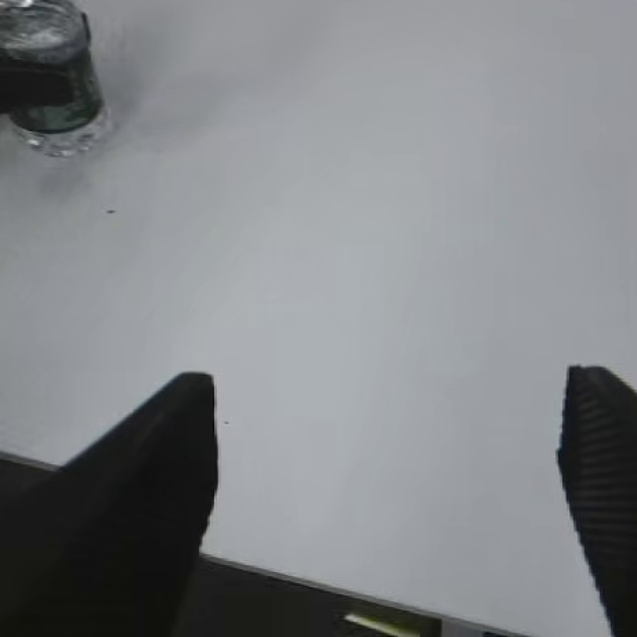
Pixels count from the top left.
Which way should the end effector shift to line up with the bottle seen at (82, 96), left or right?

Looks like left.

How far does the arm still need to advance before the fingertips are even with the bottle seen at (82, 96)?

That'd be 345 mm.

